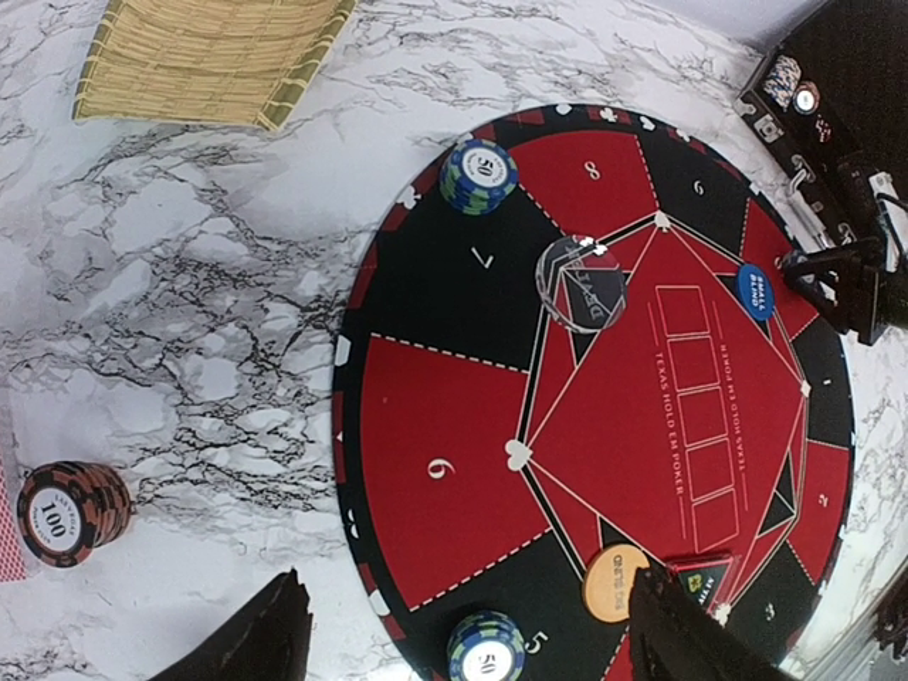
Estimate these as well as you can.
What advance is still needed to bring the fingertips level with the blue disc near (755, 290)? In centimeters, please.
26.9 centimeters from the fingertips.

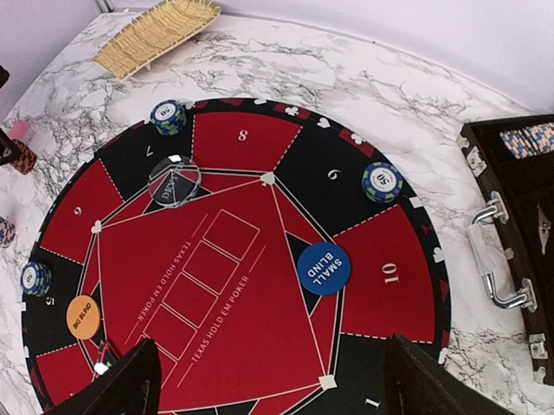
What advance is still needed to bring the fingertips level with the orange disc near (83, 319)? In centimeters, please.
11.9 centimeters from the fingertips.

